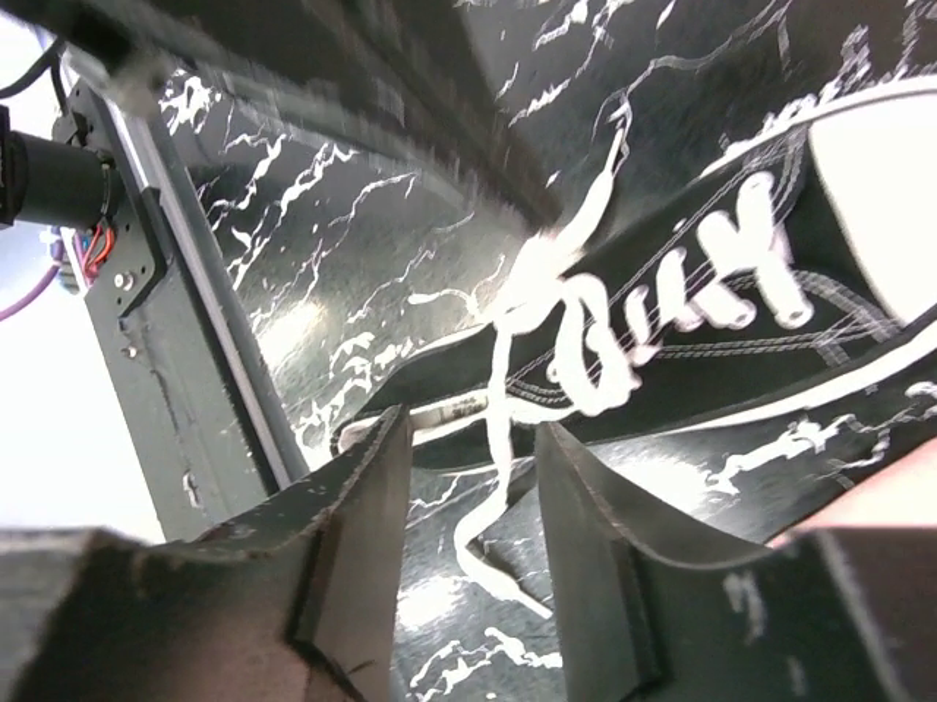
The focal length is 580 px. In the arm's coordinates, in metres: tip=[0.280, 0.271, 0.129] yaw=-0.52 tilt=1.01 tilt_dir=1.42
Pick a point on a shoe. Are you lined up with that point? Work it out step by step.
Shoe: at (776, 291)
Where the gripper would land if it went straight down: (606, 409)
Gap right in the image ≈ 0.069 m
Gap up in the image ≈ 0.040 m
Image right, in the arm's axes = (cos(yaw), sin(yaw)) = (cos(-0.52), sin(-0.52)) = (0.868, -0.497)
Image up, in the arm's axes = (-sin(yaw), cos(yaw)) = (0.497, 0.868)
Move = gap right * image right + gap up * image up = 0.069 * (0.868, -0.497) + 0.040 * (0.497, 0.868) = (0.080, 0.000) m
Target = tip + move = (0.280, 0.271) + (0.080, 0.000) = (0.360, 0.271) m
Distance to move = sqrt(0.080^2 + 0.000^2) = 0.080 m
Lined up (within 0.02 m)? 0.080 >= 0.02, so no
